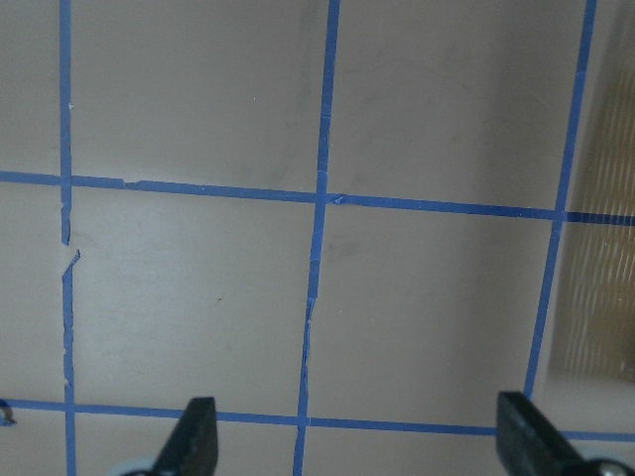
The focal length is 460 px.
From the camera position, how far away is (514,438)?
0.132 meters

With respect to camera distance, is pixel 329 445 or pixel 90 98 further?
pixel 329 445

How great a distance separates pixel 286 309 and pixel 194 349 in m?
0.104

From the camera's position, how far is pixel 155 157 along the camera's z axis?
44.0 cm

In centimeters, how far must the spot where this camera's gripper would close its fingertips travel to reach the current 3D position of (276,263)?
30.8

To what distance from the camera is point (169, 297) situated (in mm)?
466

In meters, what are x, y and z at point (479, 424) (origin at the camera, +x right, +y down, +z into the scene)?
(0.173, 0.202, 0.498)

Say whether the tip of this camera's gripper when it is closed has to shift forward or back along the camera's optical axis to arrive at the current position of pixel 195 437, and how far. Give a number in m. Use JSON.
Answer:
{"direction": "back", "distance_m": 0.039}

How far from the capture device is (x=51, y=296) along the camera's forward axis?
1.519 feet

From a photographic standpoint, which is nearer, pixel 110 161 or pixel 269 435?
pixel 110 161

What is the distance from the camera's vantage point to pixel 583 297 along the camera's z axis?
47.5cm

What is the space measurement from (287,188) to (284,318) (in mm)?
133

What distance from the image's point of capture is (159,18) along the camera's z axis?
41.8cm

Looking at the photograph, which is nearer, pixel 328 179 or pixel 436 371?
pixel 328 179

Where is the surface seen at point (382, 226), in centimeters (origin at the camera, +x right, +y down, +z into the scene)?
(6.2, -1.1, 45.7)

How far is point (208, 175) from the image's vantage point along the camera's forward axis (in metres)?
0.444

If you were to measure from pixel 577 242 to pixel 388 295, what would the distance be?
0.197 metres

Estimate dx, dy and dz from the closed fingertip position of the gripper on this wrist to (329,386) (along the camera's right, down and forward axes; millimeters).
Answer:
(-1, 99, 326)

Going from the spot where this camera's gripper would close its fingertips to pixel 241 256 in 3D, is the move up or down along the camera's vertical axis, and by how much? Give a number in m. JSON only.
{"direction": "up", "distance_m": 0.039}

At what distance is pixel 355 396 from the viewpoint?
0.489 metres

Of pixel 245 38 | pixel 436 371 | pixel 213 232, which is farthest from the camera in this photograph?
pixel 436 371

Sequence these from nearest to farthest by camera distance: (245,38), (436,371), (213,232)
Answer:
(245,38)
(213,232)
(436,371)

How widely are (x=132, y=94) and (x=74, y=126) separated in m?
0.063

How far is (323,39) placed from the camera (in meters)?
0.424

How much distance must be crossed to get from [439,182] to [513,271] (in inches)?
4.72

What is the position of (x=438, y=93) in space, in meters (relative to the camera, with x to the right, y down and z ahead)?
(0.112, -0.136, 0.435)
